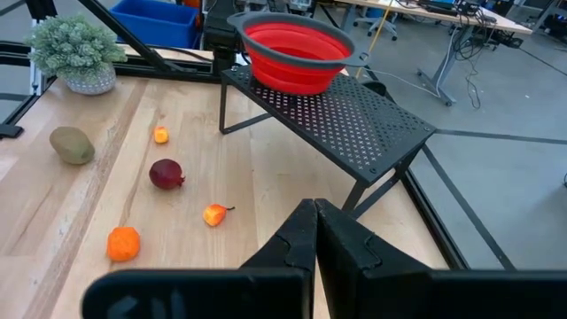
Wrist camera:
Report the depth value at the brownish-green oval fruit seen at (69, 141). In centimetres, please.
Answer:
Its depth is about 44.5 centimetres.
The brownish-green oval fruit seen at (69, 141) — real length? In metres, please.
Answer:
around 0.072 metres
